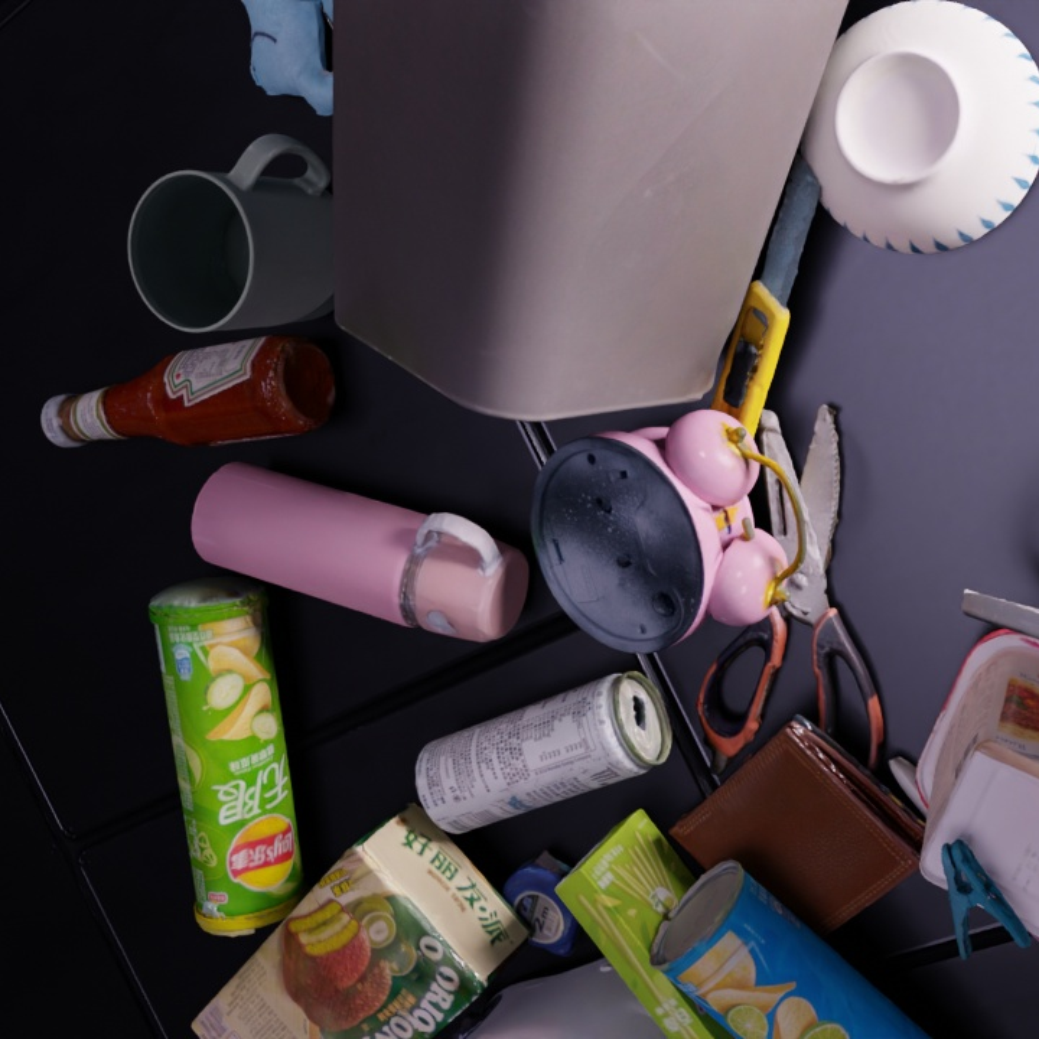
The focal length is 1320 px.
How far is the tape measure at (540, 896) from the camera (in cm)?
80.2
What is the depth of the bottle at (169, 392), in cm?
81.0
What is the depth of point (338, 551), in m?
0.74
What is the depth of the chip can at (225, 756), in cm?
84.1
